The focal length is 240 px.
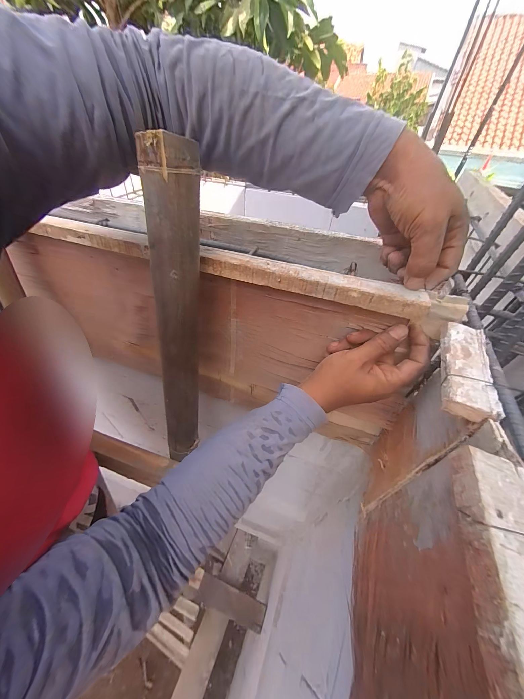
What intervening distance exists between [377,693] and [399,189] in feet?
1.464

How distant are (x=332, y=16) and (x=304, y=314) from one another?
2.578 m

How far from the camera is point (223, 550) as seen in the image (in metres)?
1.748

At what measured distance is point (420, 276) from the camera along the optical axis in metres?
0.245

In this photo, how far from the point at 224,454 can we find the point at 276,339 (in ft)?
0.564

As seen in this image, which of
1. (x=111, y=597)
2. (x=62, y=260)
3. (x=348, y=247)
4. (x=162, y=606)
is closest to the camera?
(x=111, y=597)

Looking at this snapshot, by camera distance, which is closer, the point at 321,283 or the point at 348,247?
the point at 321,283

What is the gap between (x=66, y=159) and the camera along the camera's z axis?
19.5 centimetres

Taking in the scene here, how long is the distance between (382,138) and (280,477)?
2.587ft

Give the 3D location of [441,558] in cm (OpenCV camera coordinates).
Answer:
(14.5, 16.9, 19.7)

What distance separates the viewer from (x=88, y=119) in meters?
0.192

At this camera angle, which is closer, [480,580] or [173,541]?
[480,580]

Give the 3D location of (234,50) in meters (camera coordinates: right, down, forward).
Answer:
(-0.023, -0.256, 0.210)

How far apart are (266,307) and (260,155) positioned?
0.538 ft

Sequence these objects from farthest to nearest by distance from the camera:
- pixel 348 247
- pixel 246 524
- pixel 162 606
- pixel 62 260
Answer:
pixel 246 524
pixel 62 260
pixel 348 247
pixel 162 606

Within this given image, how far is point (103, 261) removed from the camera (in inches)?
14.82

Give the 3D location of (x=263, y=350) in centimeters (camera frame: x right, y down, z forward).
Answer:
(0.2, 0.1, 38.5)

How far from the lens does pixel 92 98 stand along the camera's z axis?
191mm

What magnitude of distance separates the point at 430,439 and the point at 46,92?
43.5 cm

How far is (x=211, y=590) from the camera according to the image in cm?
150.3

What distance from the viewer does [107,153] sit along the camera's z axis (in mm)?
223

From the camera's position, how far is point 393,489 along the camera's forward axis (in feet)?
0.994

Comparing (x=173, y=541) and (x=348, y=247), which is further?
(x=348, y=247)
